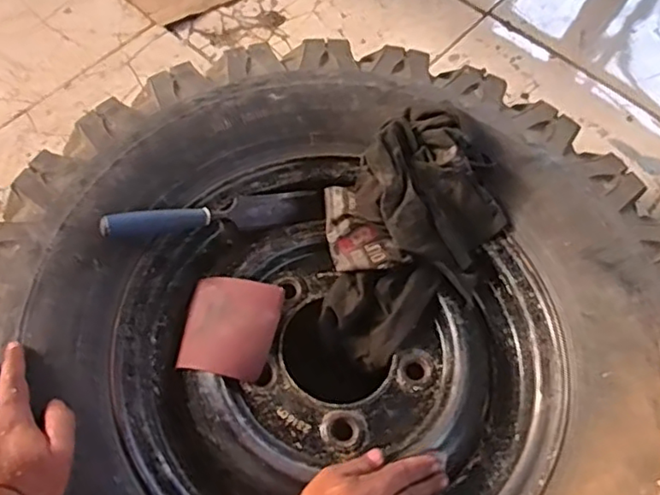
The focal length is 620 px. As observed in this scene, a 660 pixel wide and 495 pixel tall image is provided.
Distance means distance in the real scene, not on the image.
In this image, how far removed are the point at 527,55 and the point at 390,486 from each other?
799mm

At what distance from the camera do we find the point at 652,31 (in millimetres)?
1100

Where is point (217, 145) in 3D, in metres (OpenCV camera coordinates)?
(-0.127, -0.114, 0.687)

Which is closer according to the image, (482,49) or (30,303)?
(30,303)

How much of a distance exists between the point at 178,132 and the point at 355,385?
34.2 centimetres

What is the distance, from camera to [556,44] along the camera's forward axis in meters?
1.08

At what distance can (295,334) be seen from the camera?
27.58 inches

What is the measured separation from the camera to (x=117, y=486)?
0.53 metres

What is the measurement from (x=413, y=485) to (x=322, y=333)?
181 mm

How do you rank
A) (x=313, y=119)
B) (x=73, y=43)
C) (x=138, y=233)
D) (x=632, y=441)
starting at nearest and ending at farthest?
(x=632, y=441), (x=138, y=233), (x=313, y=119), (x=73, y=43)

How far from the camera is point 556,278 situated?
65.7 centimetres

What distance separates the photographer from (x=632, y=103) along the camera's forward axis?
1.04 m

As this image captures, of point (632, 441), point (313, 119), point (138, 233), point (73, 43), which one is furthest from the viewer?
point (73, 43)

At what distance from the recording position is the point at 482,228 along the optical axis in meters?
0.68

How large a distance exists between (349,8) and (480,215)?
1.899ft

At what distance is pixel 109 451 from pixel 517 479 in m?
0.37

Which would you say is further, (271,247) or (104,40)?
(104,40)

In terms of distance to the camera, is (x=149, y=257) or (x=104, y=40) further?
(x=104, y=40)

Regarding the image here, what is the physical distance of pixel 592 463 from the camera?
0.57 meters

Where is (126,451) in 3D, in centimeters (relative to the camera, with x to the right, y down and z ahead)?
(-18.5, 18.5, 55.3)

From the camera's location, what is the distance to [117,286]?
619mm

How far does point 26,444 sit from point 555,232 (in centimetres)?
54.3

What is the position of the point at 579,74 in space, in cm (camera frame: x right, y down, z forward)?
(41.3, -28.8, 105.3)
